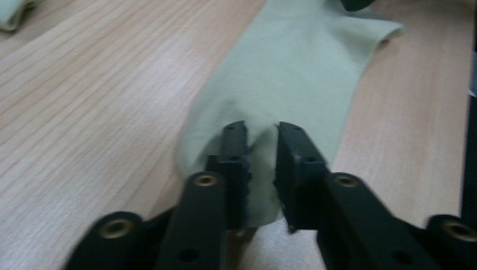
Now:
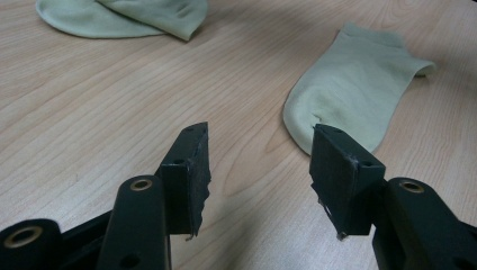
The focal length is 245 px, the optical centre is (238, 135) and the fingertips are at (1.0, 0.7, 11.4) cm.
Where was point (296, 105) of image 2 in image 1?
[193, 136]
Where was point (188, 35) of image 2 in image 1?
[5, 22]
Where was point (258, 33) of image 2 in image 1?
[144, 2]
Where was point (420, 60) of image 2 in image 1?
[384, 21]
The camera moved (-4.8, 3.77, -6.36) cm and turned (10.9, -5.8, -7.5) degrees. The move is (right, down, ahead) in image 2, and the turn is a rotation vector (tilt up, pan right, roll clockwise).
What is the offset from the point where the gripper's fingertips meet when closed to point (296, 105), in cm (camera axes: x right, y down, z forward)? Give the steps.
Match in image 1: (193, 136)
Lens distortion: small
Corrected for the turn = (193, 136) rotated by (-10.9, 5.8, 7.5) degrees = (215, 178)
Shift in x = 215 - 296 = -81 px
Pixels from centre = 215 - 238 = -23 px
Depth = (focal length × move right - pixels from centre × move ahead) / shift = (245 × (-4.8) - (-23) × (-6.36)) / (-81) = (-1176 - 146.28) / (-81) = -1322.28 / (-81) = 16.3 cm
Right of the camera = (x - centre x) × depth / focal length = (296 - 238) × 16.3 / 245 = 3.9 cm
Down from the camera = (y - centre y) × depth / focal length = (105 - 135) × 16.3 / 245 = -2.0 cm
From the fingertips = (right, down, depth) - fingertips = (3.9, -2.0, 16.3) - (1.0, 0.7, 11.4) = (2.9, -2.7, 4.9) cm
Between the fingers? no
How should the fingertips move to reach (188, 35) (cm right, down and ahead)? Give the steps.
Match in image 1: (5, 22)
Lens distortion: small
Corrected for the turn = (5, 22) rotated by (-10.9, 5.8, 7.5) degrees = (73, 58)
Shift in x = 73 - 188 = -115 px
Pixels from centre = 73 - 238 = -165 px
Depth = (focal length × move right - pixels from centre × move ahead) / shift = (245 × (-4.8) - (-165) × (-6.36)) / (-115) = (-1176 - 1049.4) / (-115) = -2225.4 / (-115) = 19.4 cm
Right of the camera = (x - centre x) × depth / focal length = (188 - 238) × 19.4 / 245 = -4.0 cm
Down from the camera = (y - centre y) × depth / focal length = (35 - 135) × 19.4 / 245 = -7.9 cm
From the fingertips = (right, down, depth) - fingertips = (-4.0, -7.9, 19.4) - (1.0, 0.7, 11.4) = (-5.0, -8.6, 8.0) cm
Between the fingers? no
